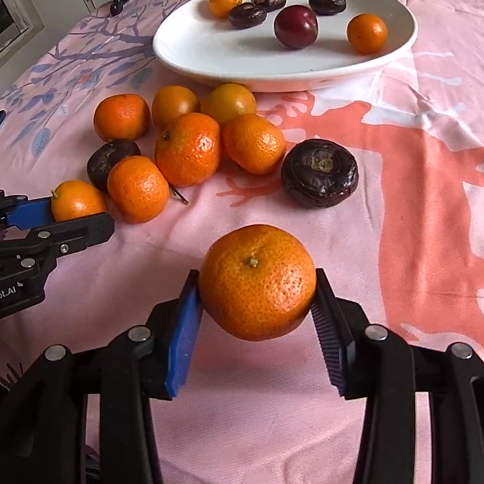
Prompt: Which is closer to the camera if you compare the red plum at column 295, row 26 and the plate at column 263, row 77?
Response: Between the red plum at column 295, row 26 and the plate at column 263, row 77, the one closer to the camera is the plate.

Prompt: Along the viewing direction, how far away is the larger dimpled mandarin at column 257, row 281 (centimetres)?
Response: Relative to the camera, the larger dimpled mandarin at column 257, row 281 sits at a depth of 9.5 cm.

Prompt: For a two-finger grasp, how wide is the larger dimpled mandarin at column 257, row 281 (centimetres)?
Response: The true width of the larger dimpled mandarin at column 257, row 281 is 4.2 cm.

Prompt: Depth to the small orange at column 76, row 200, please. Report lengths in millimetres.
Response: The camera is separated from the small orange at column 76, row 200 by 148 mm.

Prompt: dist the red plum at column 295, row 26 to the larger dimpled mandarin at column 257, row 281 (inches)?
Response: A string stretched from the red plum at column 295, row 26 to the larger dimpled mandarin at column 257, row 281 would measure 8.3 in.

